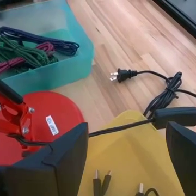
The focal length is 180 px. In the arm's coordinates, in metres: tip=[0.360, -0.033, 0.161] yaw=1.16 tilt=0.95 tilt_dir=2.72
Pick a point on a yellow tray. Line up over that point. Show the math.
Yellow tray: at (124, 136)
Where the gripper would land: (117, 178)
Error right in the image ≈ 0.011 m
Error up in the image ≈ 0.062 m
Image right, in the arm's axes = (cos(yaw), sin(yaw)) = (cos(1.16), sin(1.16)) = (0.399, 0.917)
Image up, in the arm's axes = (-sin(yaw), cos(yaw)) = (-0.917, 0.399)
Move = error right × image right + error up × image up = 0.011 × (0.399, 0.917) + 0.062 × (-0.917, 0.399) = (-0.052, 0.035) m
Target = tip + move = (0.360, -0.033) + (-0.052, 0.035) = (0.308, 0.002) m
Distance to move = √((-0.052)² + 0.035²) = 0.063 m
Lined up before the move (within 0.02 m)? 0.063 ≥ 0.02, so no
